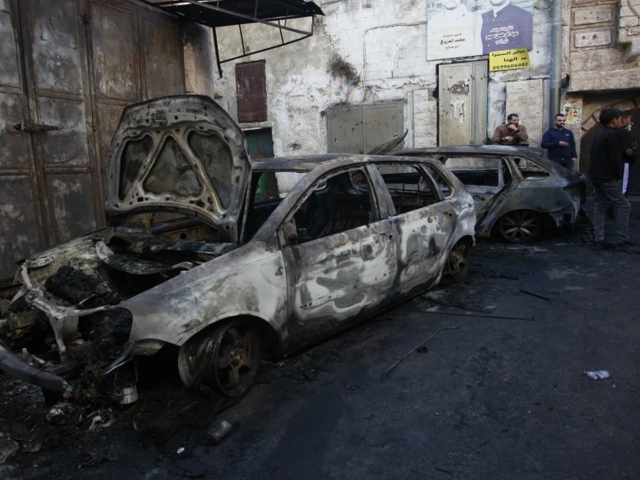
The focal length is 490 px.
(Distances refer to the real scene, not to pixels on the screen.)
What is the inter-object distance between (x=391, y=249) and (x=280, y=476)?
2067 mm

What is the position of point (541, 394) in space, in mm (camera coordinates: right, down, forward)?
(1351, 943, 3004)

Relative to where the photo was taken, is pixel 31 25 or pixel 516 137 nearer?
pixel 31 25

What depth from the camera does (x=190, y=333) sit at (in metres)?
2.76

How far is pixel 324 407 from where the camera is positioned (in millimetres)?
3001

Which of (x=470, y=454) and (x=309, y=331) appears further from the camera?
(x=309, y=331)

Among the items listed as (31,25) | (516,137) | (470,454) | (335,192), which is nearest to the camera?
(470,454)

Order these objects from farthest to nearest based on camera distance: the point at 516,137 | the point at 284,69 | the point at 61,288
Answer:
the point at 284,69, the point at 516,137, the point at 61,288

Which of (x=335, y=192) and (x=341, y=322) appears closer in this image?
(x=341, y=322)

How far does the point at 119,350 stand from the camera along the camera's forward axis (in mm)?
2764

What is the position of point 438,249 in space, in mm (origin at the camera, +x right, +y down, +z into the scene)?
(1106, 93, 4592)

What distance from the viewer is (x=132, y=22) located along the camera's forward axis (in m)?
6.89

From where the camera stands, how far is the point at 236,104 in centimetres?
1240

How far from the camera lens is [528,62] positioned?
393 inches

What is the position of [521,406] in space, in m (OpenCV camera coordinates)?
(1.18, 0.98, 2.89)

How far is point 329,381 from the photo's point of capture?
3.31 meters

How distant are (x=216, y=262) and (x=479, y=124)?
879cm

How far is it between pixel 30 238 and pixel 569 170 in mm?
7094

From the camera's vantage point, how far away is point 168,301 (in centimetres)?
270

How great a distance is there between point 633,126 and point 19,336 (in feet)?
40.1

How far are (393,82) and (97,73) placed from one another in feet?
21.7

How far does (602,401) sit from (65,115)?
626 centimetres

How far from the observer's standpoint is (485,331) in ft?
13.1
